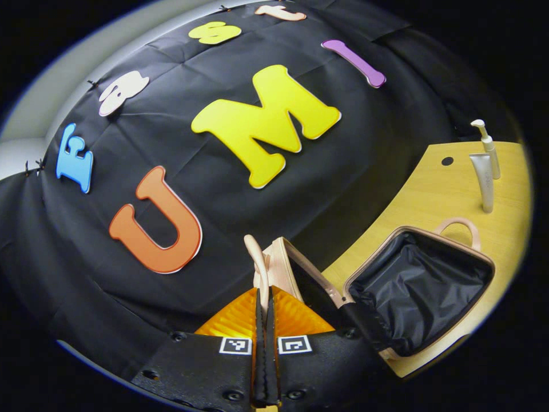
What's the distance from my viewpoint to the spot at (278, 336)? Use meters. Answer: Estimated at 0.069m.
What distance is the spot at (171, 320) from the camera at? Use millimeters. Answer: Roughly 434mm from the viewpoint.
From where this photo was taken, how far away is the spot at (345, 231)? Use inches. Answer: 19.7in.
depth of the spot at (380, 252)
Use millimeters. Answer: Depth: 376mm.
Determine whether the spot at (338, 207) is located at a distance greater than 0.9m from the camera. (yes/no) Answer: No.
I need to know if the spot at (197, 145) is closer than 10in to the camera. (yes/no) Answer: No.
